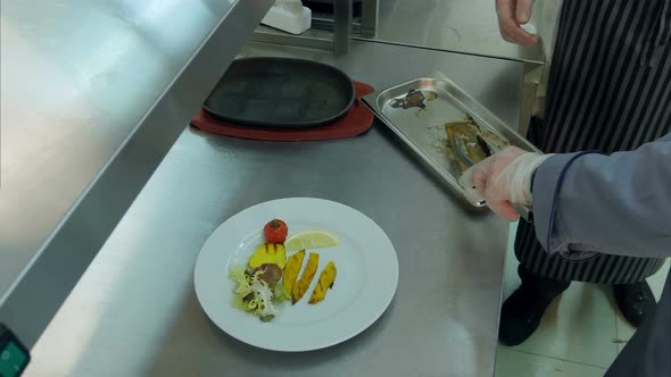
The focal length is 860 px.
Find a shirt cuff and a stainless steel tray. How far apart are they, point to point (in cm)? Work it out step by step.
Shirt cuff: at (546, 207), depth ~ 113.6 cm
Stainless steel tray: at (433, 123), depth ~ 144.4 cm
Offset in the image plane ~ 17.6 cm
Depth offset = 144.4 - 113.6 = 30.8 cm
Straight-line distance = sqrt(offset in the image plane**2 + depth offset**2) = sqrt(17.6**2 + 30.8**2) = 35.5 cm
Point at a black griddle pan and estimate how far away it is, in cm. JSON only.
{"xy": [280, 93], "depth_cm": 148.1}
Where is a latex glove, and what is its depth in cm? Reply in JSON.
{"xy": [505, 179], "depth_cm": 119.6}
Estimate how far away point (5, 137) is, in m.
0.783
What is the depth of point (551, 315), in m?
1.981
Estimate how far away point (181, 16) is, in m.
0.924
